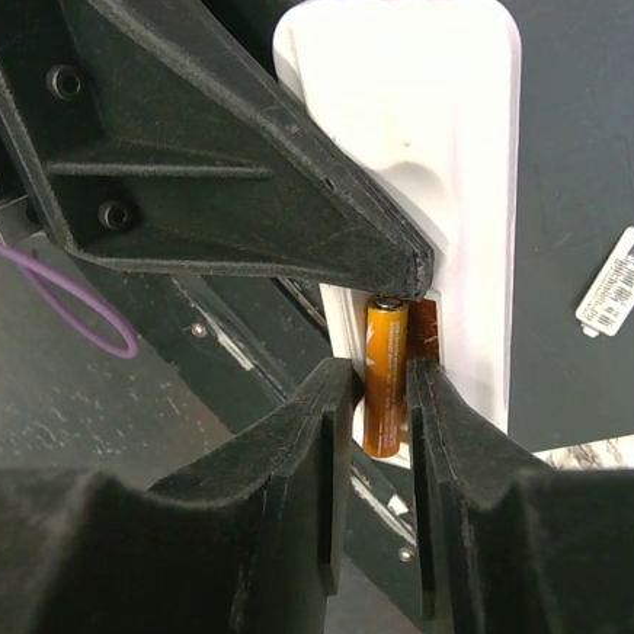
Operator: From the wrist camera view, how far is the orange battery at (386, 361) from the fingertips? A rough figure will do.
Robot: 1 cm in a straight line.
